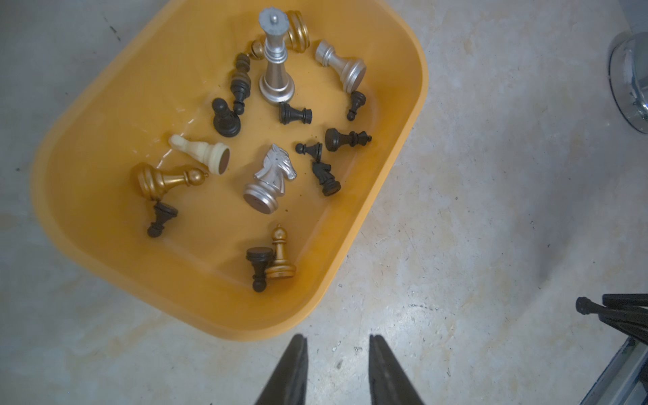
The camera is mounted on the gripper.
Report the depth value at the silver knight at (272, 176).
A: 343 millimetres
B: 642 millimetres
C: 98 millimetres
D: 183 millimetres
D
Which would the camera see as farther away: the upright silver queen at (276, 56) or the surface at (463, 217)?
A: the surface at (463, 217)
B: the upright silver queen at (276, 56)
A
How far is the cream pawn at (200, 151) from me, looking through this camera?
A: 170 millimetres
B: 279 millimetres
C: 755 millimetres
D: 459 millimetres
A
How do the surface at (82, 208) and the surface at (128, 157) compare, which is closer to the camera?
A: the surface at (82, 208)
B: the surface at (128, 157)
A
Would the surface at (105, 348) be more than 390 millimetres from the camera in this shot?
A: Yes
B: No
B
